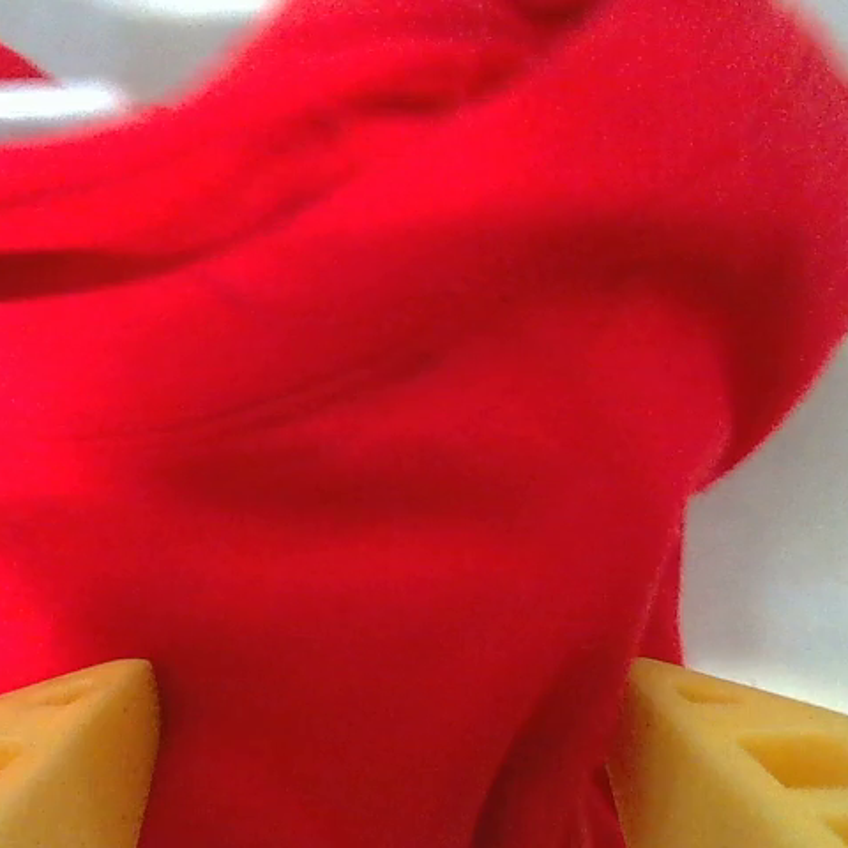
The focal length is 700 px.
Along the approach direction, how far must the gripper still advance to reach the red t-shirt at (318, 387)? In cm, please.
roughly 2.9 cm

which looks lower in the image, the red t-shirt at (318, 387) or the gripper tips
the gripper tips

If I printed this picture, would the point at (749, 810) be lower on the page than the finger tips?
yes

